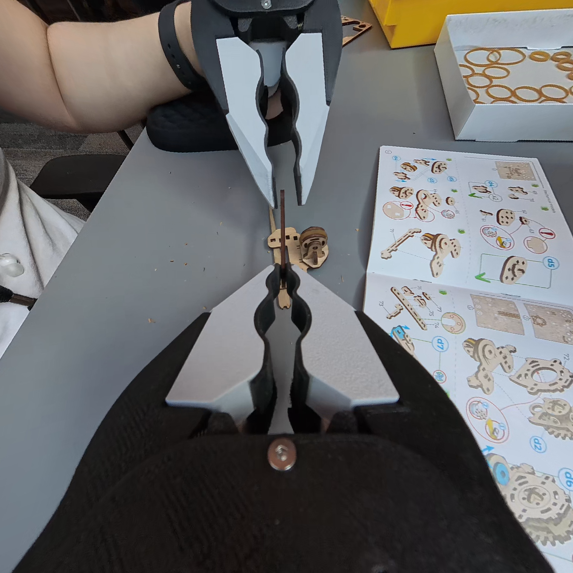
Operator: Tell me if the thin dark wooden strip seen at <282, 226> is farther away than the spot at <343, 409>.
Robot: yes
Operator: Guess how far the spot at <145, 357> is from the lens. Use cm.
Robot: 17.4 cm
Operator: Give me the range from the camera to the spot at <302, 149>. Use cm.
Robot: 16.2 cm
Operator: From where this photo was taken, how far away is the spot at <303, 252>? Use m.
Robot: 0.191 m
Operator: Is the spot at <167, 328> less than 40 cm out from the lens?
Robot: yes
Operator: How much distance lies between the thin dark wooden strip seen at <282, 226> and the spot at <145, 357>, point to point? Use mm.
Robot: 137 mm
